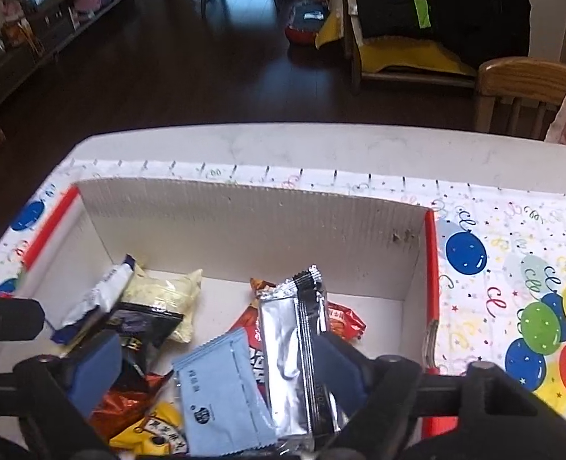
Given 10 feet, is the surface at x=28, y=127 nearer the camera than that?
Yes

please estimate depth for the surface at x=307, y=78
Approximately 7.1 feet

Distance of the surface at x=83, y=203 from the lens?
Approximately 1.1 feet

